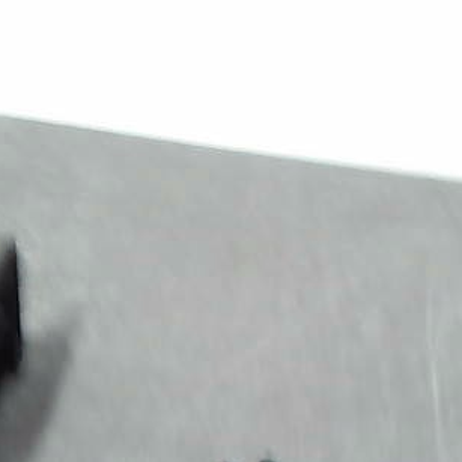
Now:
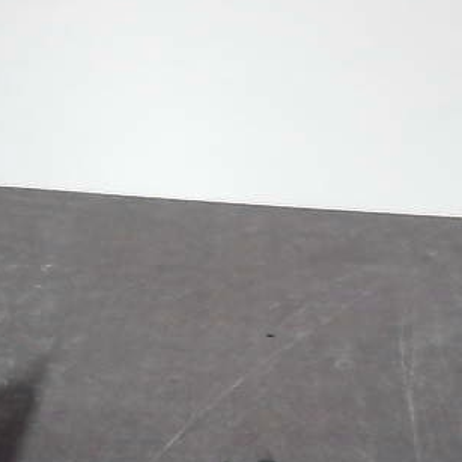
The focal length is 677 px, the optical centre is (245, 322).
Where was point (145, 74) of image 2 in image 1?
[187, 11]
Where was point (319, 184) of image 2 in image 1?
[356, 137]
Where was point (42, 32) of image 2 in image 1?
out of view
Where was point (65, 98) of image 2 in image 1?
[104, 31]
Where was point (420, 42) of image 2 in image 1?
out of view
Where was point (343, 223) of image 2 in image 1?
[377, 180]
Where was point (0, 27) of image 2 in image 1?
out of view
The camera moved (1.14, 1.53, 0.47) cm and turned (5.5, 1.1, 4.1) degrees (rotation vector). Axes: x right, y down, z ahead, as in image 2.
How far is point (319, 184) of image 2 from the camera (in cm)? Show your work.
In image 1: (356, 137)
Lens distortion: small
Corrected for the turn = (356, 137) rotated by (-5.5, -1.1, -4.1) degrees = (330, 199)
Disparity in y = 199 - 184 = 15 px
Pixels from centre = 199 - 322 = -123 px
Depth = (focal length * move down - pixels from centre * move ahead) / disparity = (677 * 1.53 - (-123) * 0.47) / 15 = (1035.81 - (-57.81)) / 15 = 1093.62 / 15 = 72.9 cm
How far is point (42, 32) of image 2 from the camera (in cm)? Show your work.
In image 1: out of view, so can't triangulate
Estimated depth: about 64.1 cm
